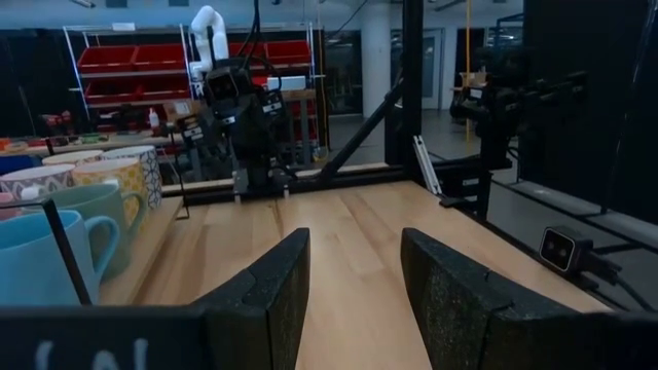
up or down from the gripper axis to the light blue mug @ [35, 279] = down
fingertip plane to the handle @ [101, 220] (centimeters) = 20.7
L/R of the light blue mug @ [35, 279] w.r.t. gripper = left
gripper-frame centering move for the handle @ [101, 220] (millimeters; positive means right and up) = -245, -89
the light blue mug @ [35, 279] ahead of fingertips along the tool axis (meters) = 0.126
